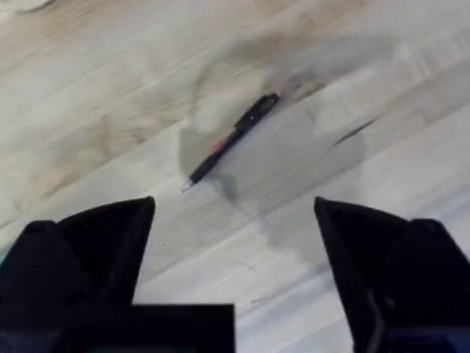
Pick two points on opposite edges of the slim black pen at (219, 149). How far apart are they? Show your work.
True size ≈ 14.3 cm
Edges: (181, 188), (276, 94)
Apparent size = √((276 − 181)² + (188 − 94)²) = 134 px
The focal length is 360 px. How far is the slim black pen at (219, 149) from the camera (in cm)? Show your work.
Depth = focal length × true size ÷ apparent size = 360 × 14.3 ÷ 134 = 38.4 cm
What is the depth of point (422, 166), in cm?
38.8
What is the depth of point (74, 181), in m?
0.399
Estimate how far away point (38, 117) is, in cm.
39.2
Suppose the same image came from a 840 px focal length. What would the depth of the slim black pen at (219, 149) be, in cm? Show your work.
Depth = focal length × true size ÷ apparent size = 840 × 14.3 ÷ 134 = 89.6 cm
